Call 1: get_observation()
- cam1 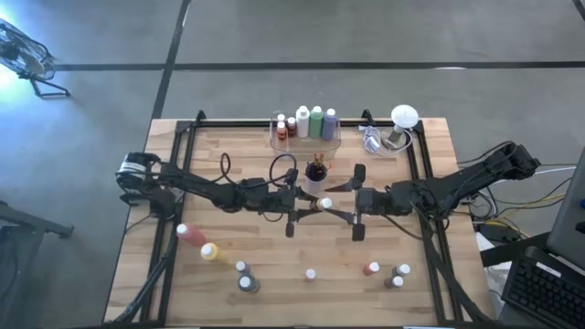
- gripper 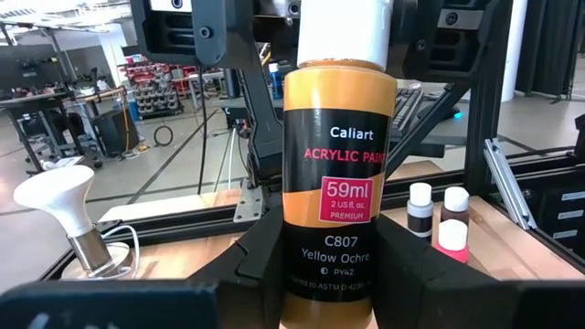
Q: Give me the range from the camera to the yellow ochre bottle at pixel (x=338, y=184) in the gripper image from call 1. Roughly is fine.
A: 3 in
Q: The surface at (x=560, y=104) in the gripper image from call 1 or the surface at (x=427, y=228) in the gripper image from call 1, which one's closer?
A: The surface at (x=427, y=228) in the gripper image from call 1
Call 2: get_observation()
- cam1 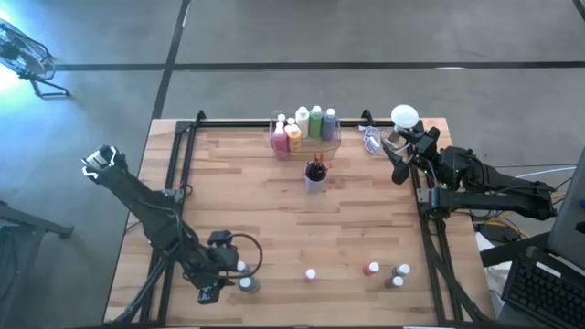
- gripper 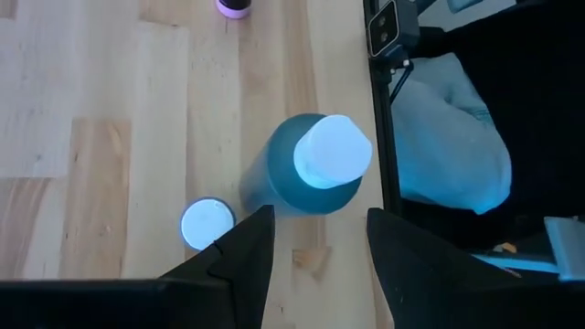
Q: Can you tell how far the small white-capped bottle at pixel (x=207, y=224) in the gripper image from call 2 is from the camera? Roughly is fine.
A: 6 in
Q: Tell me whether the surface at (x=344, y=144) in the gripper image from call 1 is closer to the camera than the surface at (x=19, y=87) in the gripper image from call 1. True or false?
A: True
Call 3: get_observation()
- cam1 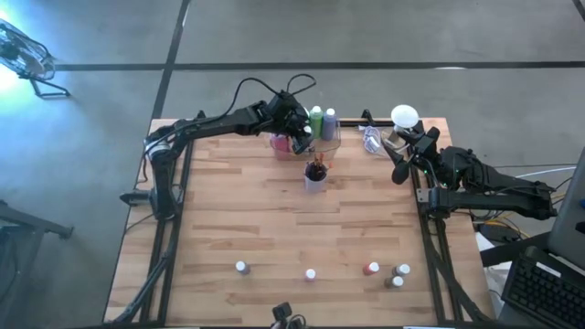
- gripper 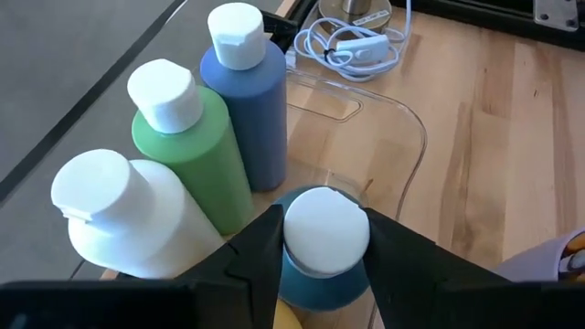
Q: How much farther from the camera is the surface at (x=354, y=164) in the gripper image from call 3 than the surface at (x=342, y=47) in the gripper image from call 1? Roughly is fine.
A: 9 in
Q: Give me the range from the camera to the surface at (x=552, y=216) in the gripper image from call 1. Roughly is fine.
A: 21 in
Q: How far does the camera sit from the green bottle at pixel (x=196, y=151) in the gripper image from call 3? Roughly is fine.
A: 6 in
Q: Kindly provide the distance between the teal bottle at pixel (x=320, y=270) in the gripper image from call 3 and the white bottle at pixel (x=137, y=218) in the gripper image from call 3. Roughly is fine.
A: 3 in
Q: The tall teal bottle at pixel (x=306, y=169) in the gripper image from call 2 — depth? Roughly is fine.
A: 5 in
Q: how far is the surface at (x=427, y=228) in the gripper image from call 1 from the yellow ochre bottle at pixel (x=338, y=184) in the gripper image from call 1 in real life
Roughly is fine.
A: 15 in
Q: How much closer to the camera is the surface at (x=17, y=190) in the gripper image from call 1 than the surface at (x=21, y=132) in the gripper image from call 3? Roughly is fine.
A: 36 in
